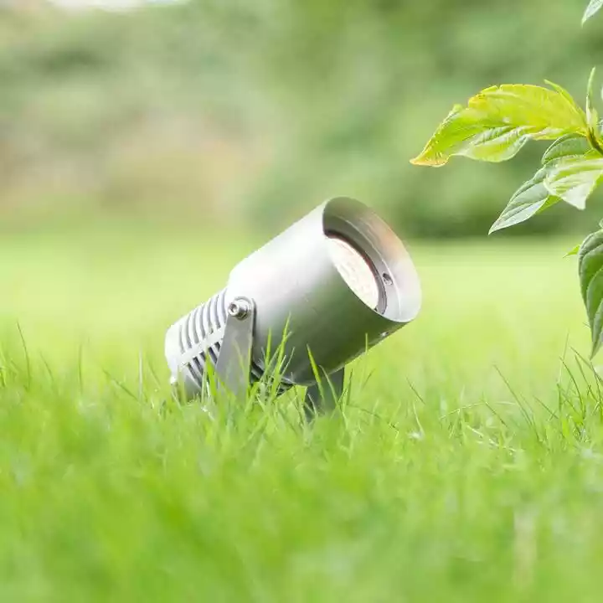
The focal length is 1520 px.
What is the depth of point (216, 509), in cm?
66.1
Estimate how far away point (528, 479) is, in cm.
71.1
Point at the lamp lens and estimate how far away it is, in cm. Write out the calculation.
Position in the image: (354, 270)
Edges: (330, 234), (378, 306)
Apparent size = sqrt((378 - 330)**2 + (306 - 234)**2) = 87 px
Physical size ~ 4.8 cm
Distance = focal length * physical size / apparent size = 1520 * 4.8 / 87 = 83.9 cm
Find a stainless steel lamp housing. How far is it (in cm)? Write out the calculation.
Position in the image: (303, 300)
Edges: (170, 365), (406, 249)
Apparent size = sqrt((406 - 170)**2 + (365 - 249)**2) = 263 px
Physical size ~ 14.5 cm
Distance = focal length * physical size / apparent size = 1520 * 14.5 / 263 = 83.8 cm
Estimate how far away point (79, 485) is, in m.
0.684
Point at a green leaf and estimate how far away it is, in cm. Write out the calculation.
Position in the image: (503, 123)
Edges: (411, 160), (575, 103)
Apparent size = sqrt((575 - 411)**2 + (160 - 103)**2) = 174 px
Physical size ~ 8.7 cm
Distance = focal length * physical size / apparent size = 1520 * 8.7 / 174 = 76.0 cm
